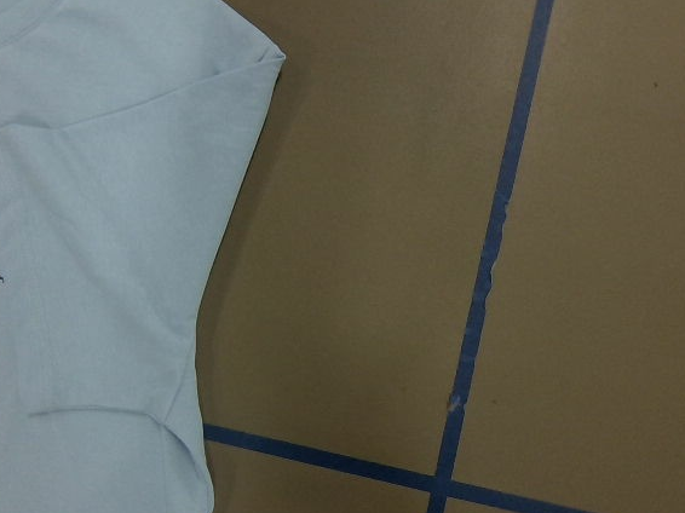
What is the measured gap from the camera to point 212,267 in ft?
1.146

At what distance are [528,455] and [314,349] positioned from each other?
143 mm

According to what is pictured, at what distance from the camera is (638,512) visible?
334 mm

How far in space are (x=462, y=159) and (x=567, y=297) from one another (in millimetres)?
105

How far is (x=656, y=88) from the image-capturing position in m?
0.344

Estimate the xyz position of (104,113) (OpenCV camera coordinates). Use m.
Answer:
(-0.153, -0.092, 0.356)

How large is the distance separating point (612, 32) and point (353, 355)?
0.254 metres

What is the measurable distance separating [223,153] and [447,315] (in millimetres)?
171

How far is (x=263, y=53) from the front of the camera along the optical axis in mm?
350

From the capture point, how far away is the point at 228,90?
34.9cm

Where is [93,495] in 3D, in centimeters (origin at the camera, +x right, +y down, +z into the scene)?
(-15.4, 14.8, 34.2)

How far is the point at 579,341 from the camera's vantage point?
33.9 centimetres

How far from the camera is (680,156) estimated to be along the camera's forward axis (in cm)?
34.1

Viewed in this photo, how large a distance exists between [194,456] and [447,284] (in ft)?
0.601

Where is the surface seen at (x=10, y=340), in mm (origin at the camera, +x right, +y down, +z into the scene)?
(-210, 53, 349)

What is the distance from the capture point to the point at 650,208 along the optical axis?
0.341m

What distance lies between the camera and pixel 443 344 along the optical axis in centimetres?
34.2

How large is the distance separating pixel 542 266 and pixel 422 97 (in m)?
0.127
